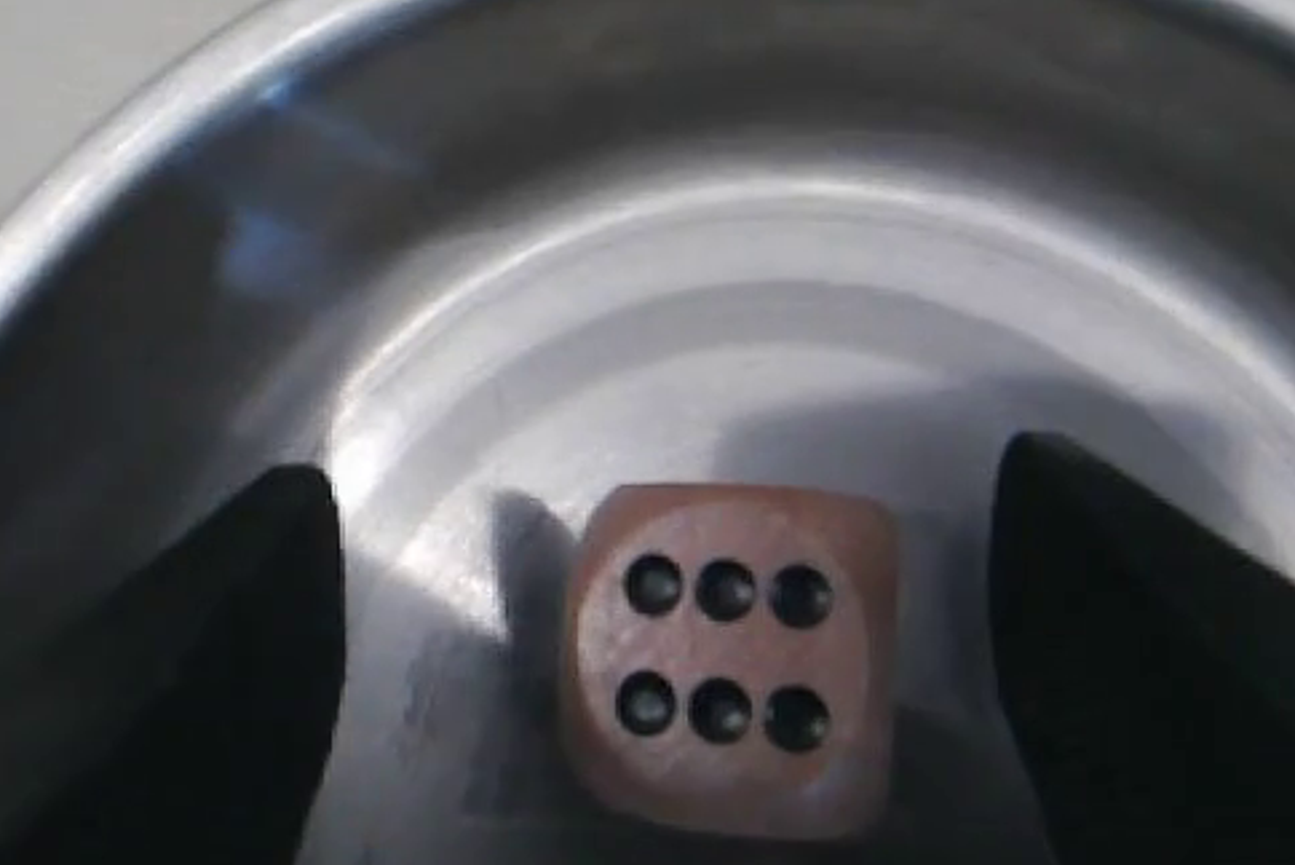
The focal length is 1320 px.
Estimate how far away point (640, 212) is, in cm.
15.4
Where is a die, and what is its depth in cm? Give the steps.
Location: (726, 678)
Endpoints: (719, 834), (736, 486)
Apparent span = √((736 - 719)² + (834 - 486)²) = 348 px
Actual span ≈ 2.8 cm
Depth = focal length · actual span / apparent span = 1320 · 2.8 / 348 = 10.6 cm
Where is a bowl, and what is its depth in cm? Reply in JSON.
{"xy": [820, 170], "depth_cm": 15.0}
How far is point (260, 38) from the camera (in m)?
0.127
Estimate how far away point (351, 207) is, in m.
0.143
